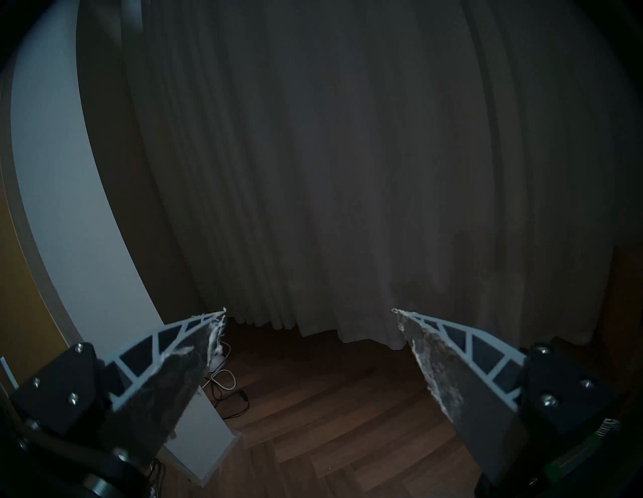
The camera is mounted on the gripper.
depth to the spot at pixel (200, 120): 118.2 centimeters
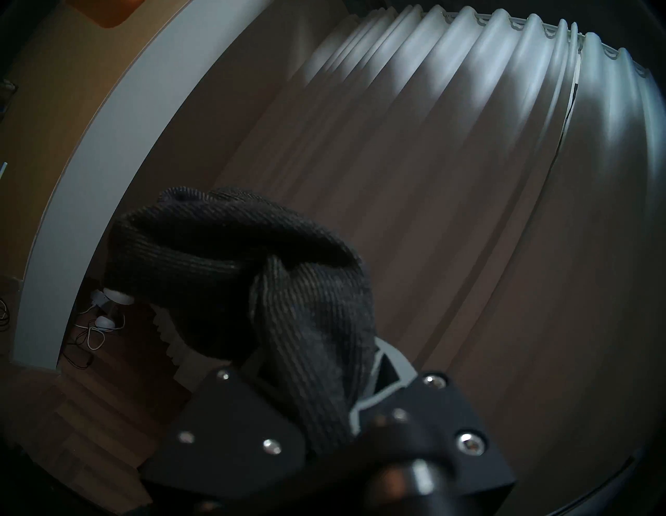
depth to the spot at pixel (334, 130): 140.7 centimeters
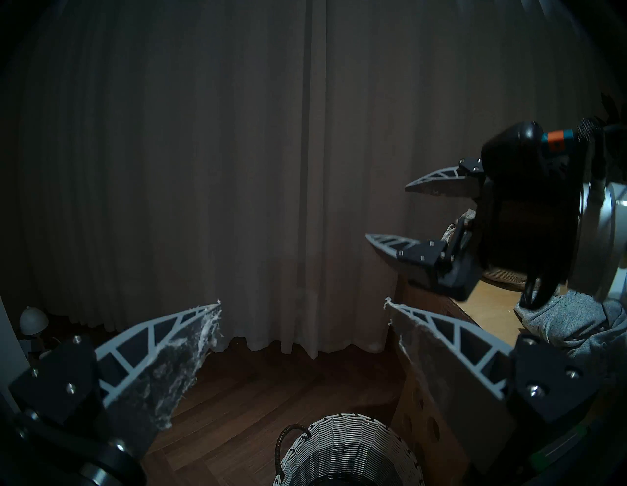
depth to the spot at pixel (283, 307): 115.9 centimeters
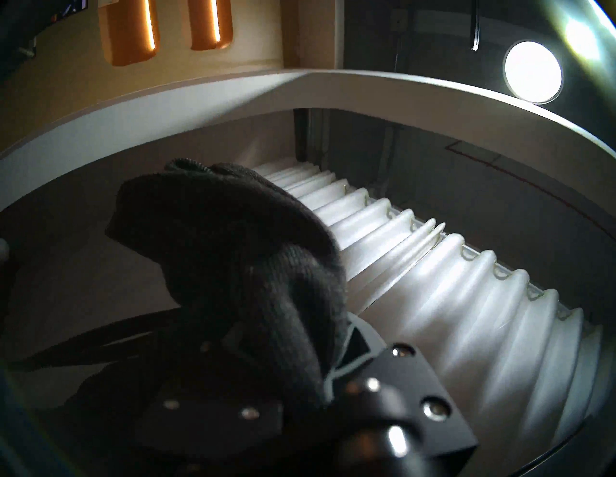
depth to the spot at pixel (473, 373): 88.5 centimeters
